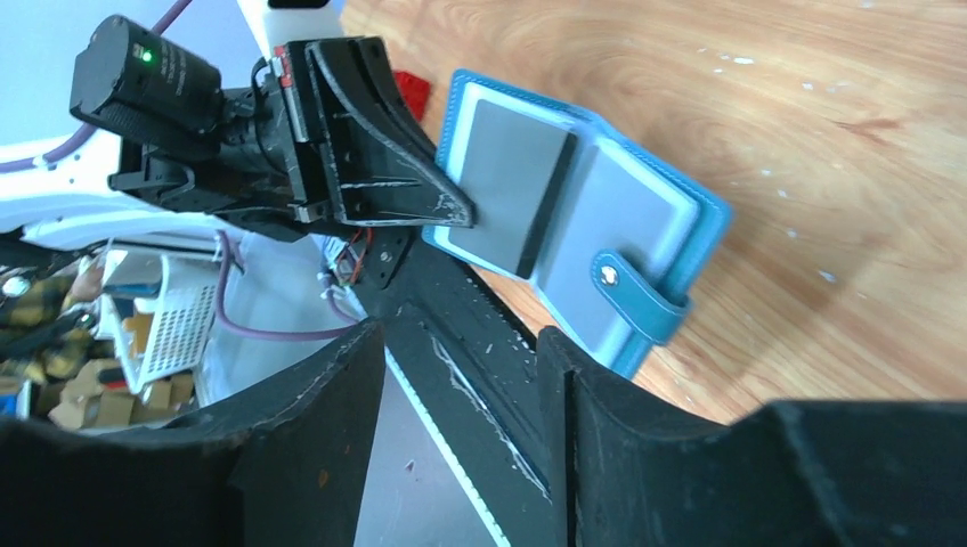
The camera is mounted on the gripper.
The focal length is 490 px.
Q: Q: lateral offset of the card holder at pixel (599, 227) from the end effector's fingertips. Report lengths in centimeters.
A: Right by 6.0 centimeters.
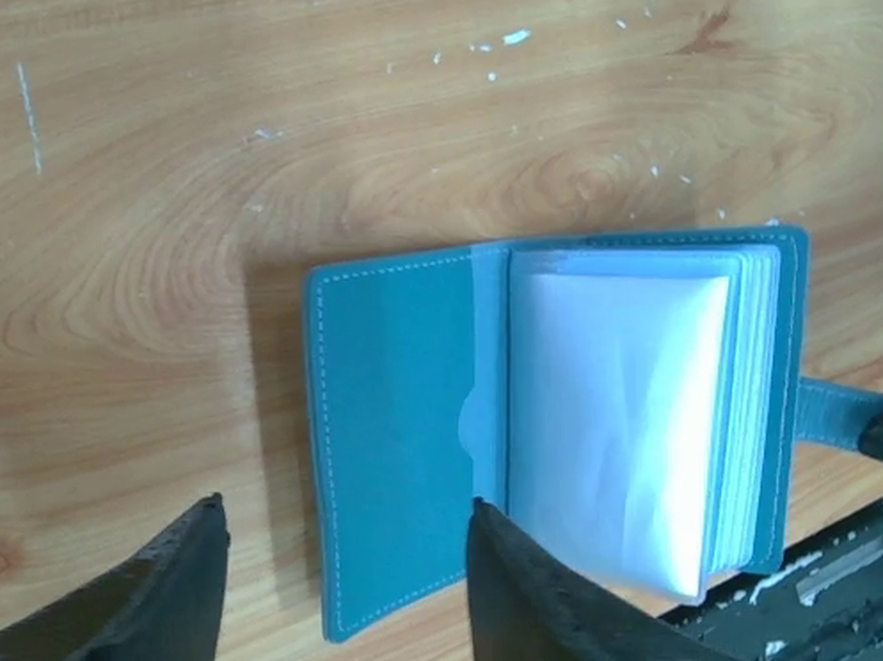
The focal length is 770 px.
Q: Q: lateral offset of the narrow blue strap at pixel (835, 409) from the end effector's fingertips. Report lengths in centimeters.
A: Right by 13.7 centimeters.
